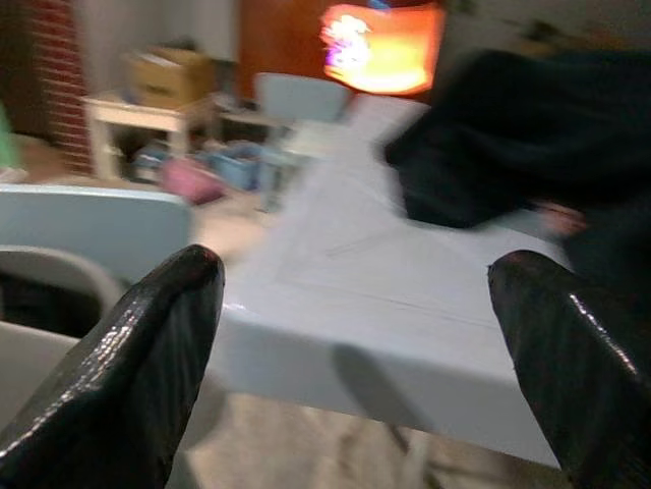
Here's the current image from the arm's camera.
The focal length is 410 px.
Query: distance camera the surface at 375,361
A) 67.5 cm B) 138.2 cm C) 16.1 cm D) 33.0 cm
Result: C) 16.1 cm
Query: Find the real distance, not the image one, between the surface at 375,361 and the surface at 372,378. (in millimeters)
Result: 8 mm.
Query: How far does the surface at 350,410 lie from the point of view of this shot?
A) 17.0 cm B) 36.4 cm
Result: A) 17.0 cm
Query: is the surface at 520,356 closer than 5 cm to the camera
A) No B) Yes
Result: A) No
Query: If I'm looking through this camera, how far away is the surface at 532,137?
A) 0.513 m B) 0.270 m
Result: B) 0.270 m
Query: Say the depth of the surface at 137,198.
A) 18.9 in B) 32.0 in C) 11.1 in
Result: A) 18.9 in
